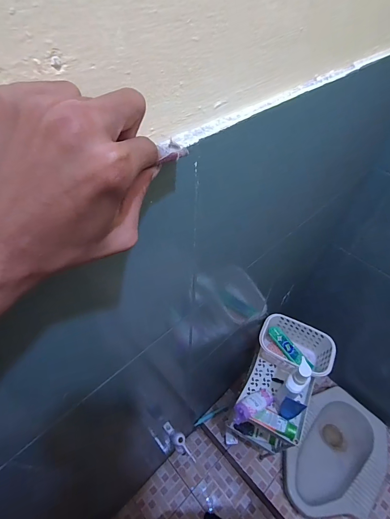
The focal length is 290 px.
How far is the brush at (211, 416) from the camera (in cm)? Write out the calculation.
Edge pixels: (194, 425), (228, 406)
Real size across the view ≈ 18.7 cm
Apparent size = √((228 - 194)² + (425 - 406)²) = 39 px
Depth = focal length · real size / apparent size = 290 · 18.7 / 39 = 139.1 cm
